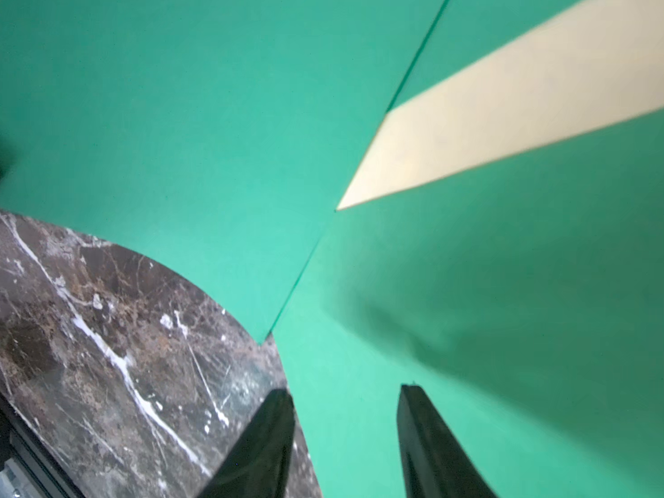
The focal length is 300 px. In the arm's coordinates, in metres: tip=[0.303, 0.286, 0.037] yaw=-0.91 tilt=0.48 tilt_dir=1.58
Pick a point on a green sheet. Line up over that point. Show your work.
Green sheet: at (172, 100)
Going straight down, the gripper lands at: (370, 359)
Error right in the image ≈ -0.084 m
Error up in the image ≈ 0.093 m
Image right, in the arm's axes = (cos(yaw), sin(yaw)) = (cos(-0.91), sin(-0.91)) = (0.614, -0.790)
Image up, in the arm's axes = (-sin(yaw), cos(yaw)) = (0.790, 0.614)
Move = error right * image right + error up * image up = -0.084 * (0.614, -0.790) + 0.093 * (0.790, 0.614) = (0.022, 0.123) m
New position = tip + move = (0.303, 0.286) + (0.022, 0.123) = (0.325, 0.409) m
Length of the move = sqrt(0.022^2 + 0.123^2) = 0.125 m
Already lined up (within 0.02 m)? 0.125 >= 0.02, so no
